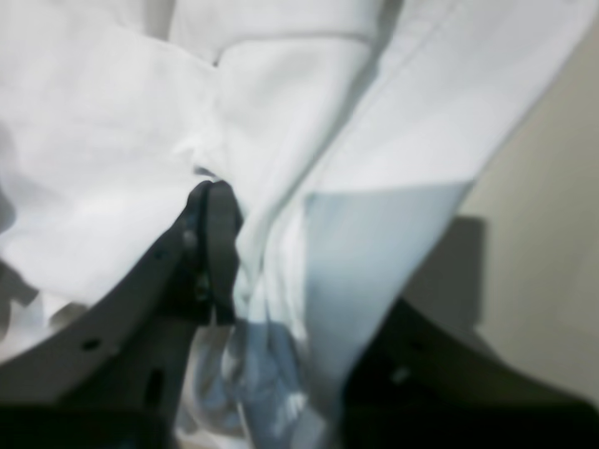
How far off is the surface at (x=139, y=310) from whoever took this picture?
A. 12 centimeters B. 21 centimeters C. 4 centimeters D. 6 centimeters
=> D.
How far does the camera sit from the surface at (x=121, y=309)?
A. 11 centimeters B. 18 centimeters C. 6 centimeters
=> C.
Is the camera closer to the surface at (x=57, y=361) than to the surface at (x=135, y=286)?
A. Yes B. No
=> A.
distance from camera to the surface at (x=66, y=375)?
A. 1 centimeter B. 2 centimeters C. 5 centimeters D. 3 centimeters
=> C.
